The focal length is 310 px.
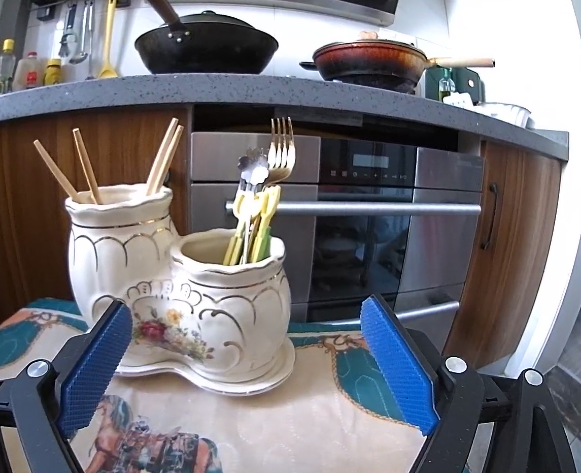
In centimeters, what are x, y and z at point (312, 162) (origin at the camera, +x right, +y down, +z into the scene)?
(3.6, -11.4, 47.9)

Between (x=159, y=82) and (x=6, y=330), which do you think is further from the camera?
(x=159, y=82)

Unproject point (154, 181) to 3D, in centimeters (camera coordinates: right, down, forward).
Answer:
(-9.5, -3.9, 20.3)

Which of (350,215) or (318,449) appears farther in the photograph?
(350,215)

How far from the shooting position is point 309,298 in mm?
551

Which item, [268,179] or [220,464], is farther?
[268,179]

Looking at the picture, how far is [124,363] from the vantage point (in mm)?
207

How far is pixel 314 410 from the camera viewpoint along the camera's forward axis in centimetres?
21.2

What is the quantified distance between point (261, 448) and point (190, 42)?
663mm

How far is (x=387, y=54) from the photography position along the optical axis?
62.6 centimetres

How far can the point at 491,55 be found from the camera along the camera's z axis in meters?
0.844

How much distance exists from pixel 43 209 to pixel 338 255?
1.664ft

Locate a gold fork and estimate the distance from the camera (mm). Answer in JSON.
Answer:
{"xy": [282, 146], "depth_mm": 269}

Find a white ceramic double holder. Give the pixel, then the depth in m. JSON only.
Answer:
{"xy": [172, 288], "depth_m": 0.193}

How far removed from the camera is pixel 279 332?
0.700ft

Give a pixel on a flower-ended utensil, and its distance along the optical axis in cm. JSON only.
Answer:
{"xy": [253, 175], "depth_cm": 24.6}

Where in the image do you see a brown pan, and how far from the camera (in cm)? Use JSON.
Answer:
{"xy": [370, 60], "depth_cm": 64.3}

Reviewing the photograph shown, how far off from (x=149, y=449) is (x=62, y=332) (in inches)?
6.82

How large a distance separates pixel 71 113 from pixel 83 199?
0.281m

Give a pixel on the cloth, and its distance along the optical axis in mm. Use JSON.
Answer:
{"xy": [272, 431], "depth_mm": 191}

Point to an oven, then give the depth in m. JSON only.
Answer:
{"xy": [374, 207], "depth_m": 0.478}

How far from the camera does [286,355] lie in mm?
245

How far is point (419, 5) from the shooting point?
38.48 inches
